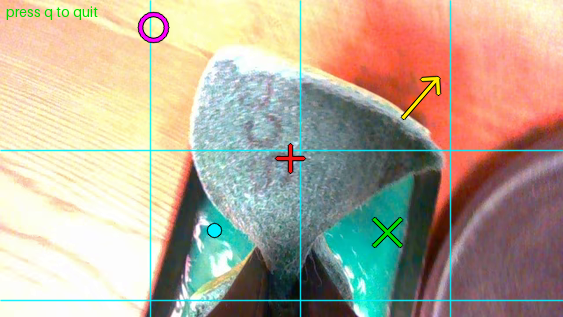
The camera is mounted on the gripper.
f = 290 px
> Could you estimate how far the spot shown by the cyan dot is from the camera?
10.1 in
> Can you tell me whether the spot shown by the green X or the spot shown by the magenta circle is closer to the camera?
the spot shown by the green X
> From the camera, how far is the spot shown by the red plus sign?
3.1 in
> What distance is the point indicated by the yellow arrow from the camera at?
10.0 in
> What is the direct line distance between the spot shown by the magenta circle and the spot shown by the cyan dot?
9.2 in
